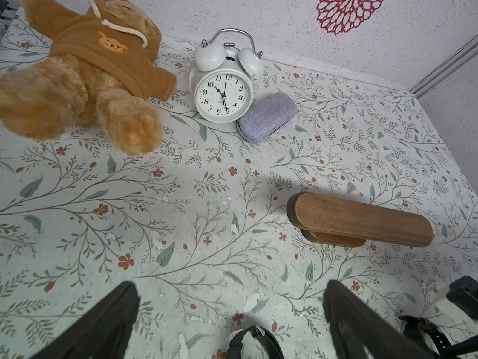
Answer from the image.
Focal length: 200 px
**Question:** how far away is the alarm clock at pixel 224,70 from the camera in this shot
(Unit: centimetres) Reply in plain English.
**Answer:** From where the picture was taken, the alarm clock at pixel 224,70 is about 29.2 centimetres away.

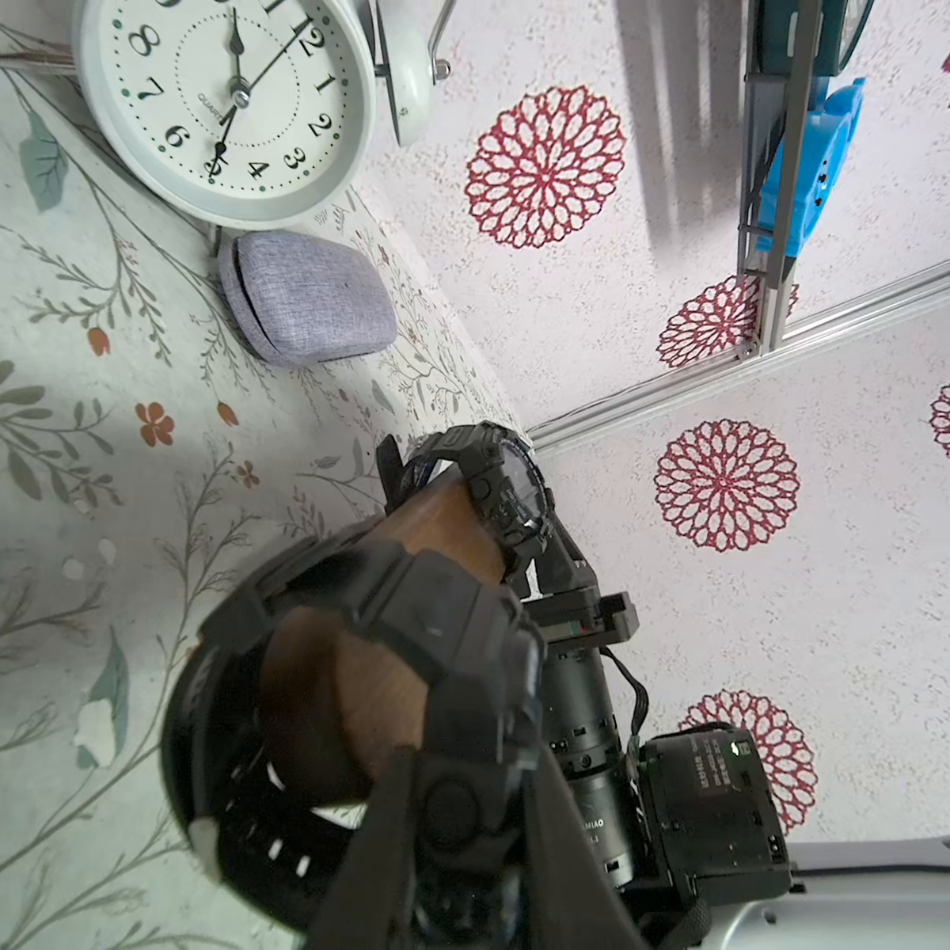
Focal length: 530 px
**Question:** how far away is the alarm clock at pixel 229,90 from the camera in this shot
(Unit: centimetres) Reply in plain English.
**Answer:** From where the picture was taken, the alarm clock at pixel 229,90 is about 19.7 centimetres away.

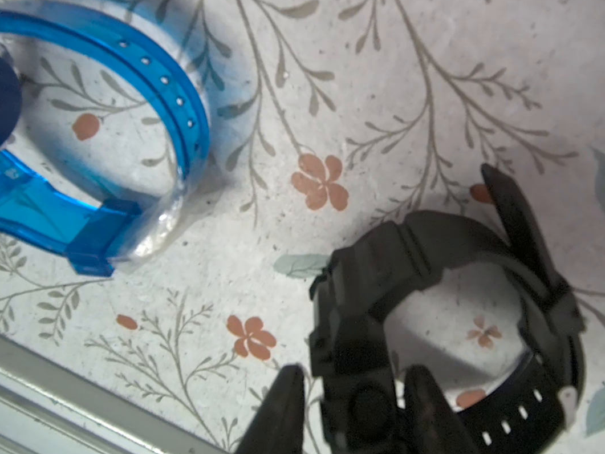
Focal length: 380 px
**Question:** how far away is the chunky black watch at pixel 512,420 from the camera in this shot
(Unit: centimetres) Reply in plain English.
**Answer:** From where the picture was taken, the chunky black watch at pixel 512,420 is about 11.4 centimetres away.

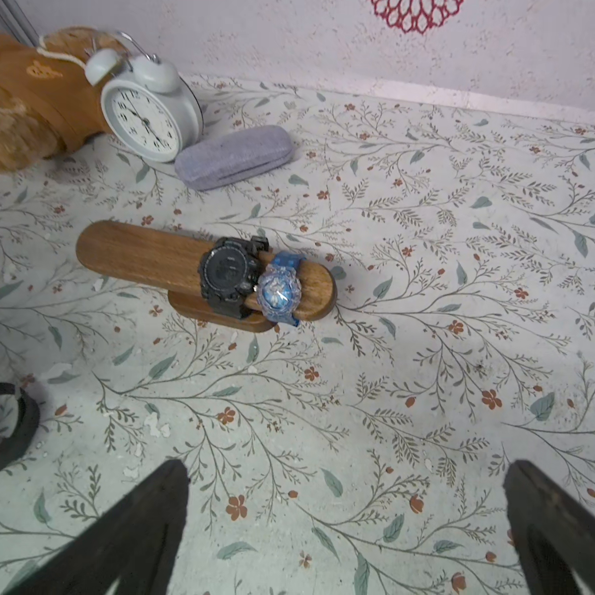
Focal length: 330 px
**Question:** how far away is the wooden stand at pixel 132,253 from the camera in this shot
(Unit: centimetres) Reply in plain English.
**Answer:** From where the picture was taken, the wooden stand at pixel 132,253 is about 31.6 centimetres away.

